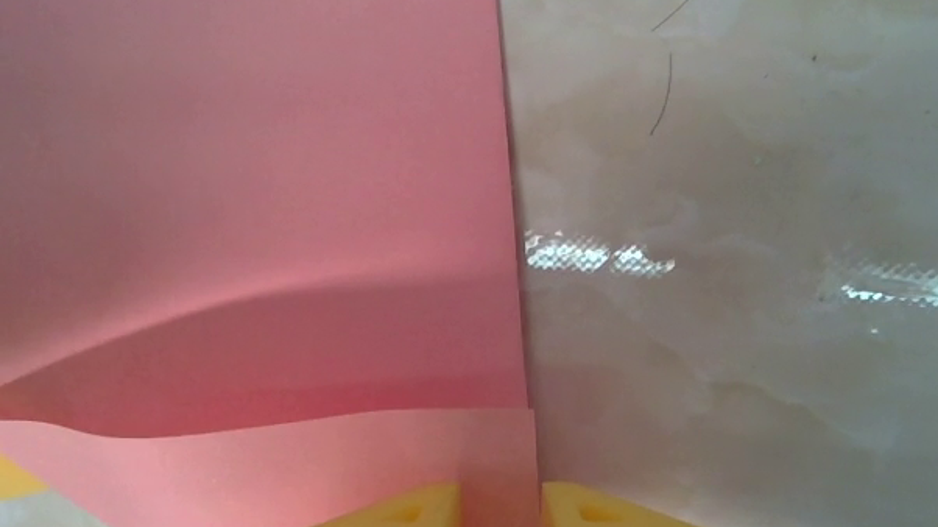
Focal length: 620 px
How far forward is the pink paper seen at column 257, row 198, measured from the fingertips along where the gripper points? Around 0.061 metres.
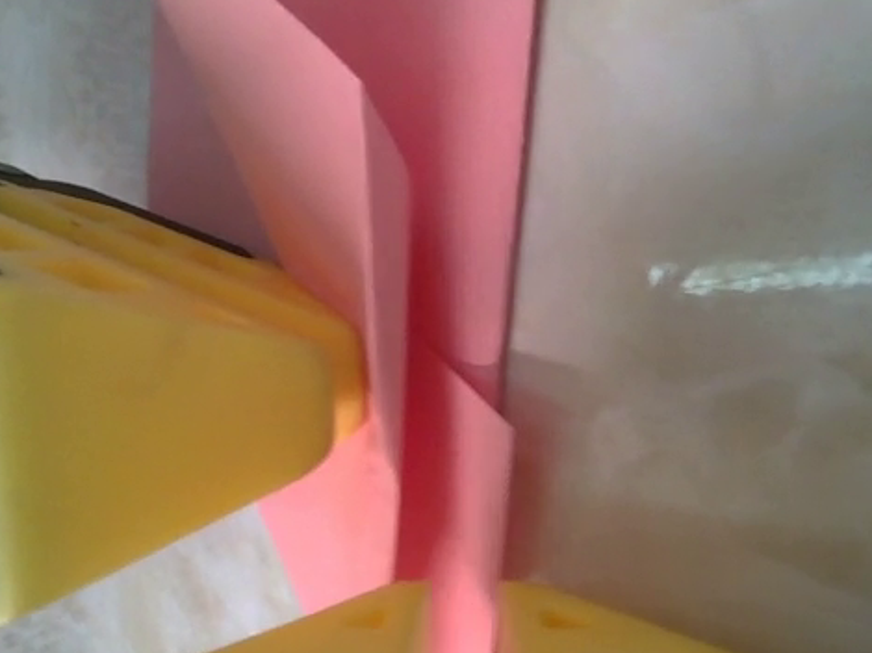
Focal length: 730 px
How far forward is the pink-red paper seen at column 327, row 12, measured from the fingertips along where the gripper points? Around 0.056 metres.
